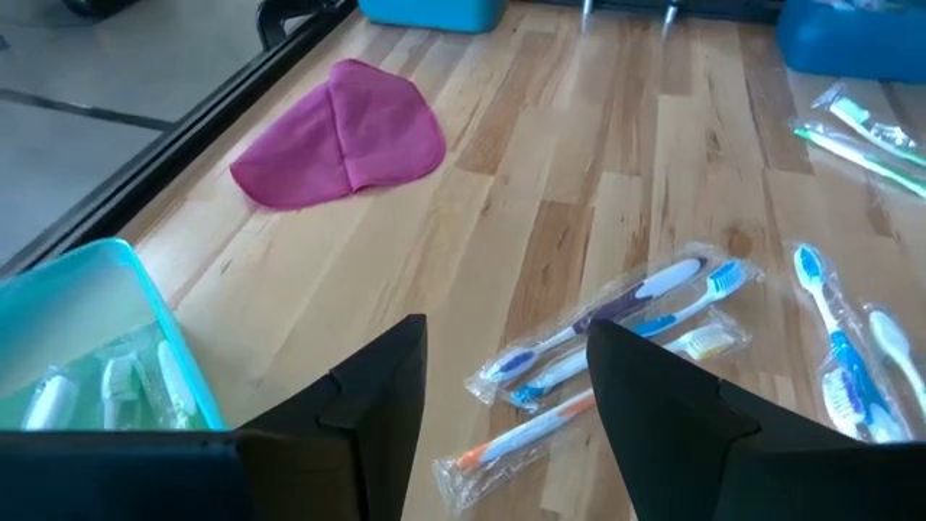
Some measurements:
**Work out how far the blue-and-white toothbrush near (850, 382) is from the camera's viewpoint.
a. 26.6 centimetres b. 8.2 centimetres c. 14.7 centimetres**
a

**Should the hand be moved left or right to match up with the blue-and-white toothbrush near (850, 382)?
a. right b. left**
a

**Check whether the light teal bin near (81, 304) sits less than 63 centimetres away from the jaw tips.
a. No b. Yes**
b

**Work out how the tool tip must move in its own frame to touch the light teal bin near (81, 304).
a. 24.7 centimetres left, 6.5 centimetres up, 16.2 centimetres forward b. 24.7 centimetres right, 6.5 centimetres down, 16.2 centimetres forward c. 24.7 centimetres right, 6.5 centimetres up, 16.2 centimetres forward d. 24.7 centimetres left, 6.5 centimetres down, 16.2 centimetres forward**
d

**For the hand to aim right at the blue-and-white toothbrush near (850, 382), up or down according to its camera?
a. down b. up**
a

